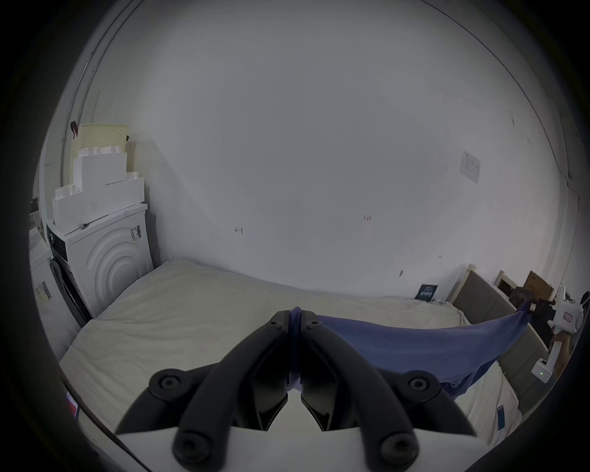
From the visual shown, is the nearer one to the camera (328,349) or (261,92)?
(328,349)

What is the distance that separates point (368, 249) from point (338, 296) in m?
0.312

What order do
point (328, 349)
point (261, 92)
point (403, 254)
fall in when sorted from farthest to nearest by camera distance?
1. point (403, 254)
2. point (261, 92)
3. point (328, 349)

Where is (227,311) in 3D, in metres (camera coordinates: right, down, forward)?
(-0.292, 0.322, 0.673)

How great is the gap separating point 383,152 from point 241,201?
742 mm

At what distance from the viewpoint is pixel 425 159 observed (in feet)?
2.274

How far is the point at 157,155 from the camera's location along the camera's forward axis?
30.33 inches

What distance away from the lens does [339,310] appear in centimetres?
81.0

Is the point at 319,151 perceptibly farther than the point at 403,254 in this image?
No

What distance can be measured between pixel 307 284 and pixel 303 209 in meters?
0.433

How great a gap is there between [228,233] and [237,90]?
0.773m

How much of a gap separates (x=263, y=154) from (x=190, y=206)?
51.0cm

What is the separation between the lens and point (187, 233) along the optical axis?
0.927m

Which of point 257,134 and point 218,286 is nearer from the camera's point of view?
point 257,134

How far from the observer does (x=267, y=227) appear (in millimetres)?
879

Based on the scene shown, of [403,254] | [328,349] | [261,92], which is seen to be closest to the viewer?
[328,349]

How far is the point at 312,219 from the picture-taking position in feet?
2.787

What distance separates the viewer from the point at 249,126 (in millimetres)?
712

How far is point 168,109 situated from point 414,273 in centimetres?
183.0

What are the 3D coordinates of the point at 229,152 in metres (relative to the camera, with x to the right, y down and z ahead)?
(-0.326, -0.415, 0.761)

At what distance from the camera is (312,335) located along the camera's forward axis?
78 mm

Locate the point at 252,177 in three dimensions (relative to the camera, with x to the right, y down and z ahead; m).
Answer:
(-0.208, -0.287, 0.799)

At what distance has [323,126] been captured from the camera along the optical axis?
2.277 feet
